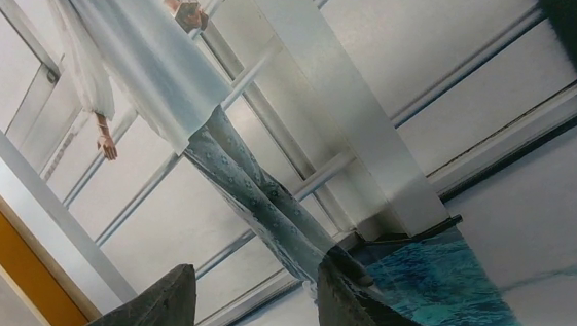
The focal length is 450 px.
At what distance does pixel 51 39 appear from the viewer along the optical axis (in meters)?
0.16

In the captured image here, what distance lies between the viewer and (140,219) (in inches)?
7.33

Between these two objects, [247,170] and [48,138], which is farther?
[48,138]

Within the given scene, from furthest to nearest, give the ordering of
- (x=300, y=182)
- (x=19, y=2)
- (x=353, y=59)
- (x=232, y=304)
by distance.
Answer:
(x=232, y=304), (x=19, y=2), (x=300, y=182), (x=353, y=59)

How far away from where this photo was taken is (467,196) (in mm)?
112

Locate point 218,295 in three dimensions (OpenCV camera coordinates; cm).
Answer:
(-3.0, 5.7, 18.5)

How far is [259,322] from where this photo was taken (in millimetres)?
181

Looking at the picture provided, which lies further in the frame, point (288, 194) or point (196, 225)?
point (196, 225)

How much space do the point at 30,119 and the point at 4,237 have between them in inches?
4.84

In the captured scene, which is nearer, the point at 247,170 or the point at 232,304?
the point at 247,170

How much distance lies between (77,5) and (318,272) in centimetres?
11.5

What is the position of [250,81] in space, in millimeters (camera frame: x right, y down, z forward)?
(-11, -22, 126)

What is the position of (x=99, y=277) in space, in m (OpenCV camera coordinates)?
(-0.105, 0.063, 0.237)

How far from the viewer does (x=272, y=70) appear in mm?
121

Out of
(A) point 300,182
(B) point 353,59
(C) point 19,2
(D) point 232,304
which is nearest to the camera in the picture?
(B) point 353,59

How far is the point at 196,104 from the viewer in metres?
0.14

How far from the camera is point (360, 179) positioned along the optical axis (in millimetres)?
124

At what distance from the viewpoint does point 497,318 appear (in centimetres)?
12.4

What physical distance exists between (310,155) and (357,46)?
34 millimetres

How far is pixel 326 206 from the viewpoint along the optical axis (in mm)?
135

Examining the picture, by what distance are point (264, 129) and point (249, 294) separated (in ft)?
0.25

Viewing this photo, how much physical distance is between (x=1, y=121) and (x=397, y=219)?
0.18 m
